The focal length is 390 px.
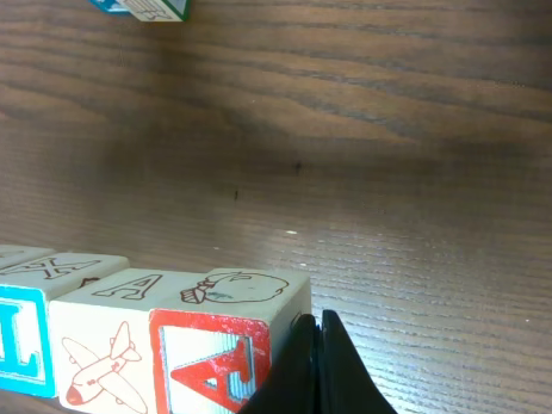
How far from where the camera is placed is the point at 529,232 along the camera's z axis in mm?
166

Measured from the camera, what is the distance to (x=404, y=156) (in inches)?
7.36

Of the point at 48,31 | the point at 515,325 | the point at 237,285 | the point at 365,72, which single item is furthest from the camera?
the point at 48,31

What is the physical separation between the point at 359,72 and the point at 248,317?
158 millimetres

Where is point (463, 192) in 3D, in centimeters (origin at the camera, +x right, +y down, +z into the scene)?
(8.9, -0.7, 17.7)

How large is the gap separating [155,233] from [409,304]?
14.5 cm

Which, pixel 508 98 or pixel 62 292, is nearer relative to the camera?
pixel 62 292

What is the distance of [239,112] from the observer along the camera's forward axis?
219 mm

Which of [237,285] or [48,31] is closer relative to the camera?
[237,285]

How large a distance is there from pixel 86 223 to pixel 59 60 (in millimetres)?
113

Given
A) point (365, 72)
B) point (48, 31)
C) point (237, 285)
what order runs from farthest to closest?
1. point (48, 31)
2. point (365, 72)
3. point (237, 285)

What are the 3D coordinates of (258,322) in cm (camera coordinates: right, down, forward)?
(-0.3, 2.4, 8.0)

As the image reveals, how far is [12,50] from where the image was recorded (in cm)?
28.1

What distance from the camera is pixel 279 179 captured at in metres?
0.208

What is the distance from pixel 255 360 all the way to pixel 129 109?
0.676 feet

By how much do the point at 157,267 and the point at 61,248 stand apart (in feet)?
0.234

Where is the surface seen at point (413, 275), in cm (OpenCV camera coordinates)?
(6.6, 3.3, 18.1)

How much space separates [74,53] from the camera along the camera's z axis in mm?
263

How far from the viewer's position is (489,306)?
169 mm

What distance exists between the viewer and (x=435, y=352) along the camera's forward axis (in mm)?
175

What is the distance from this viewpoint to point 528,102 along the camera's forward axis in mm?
170

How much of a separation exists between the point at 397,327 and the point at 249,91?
0.147 m

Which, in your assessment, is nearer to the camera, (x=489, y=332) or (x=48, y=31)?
(x=489, y=332)
